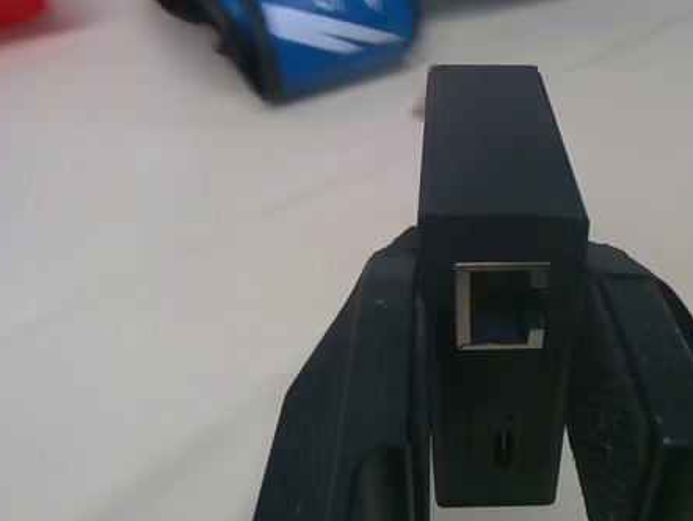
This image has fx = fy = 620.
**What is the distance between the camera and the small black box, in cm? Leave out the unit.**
7.0

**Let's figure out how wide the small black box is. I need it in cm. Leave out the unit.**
1.9

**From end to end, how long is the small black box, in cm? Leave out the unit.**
7.0

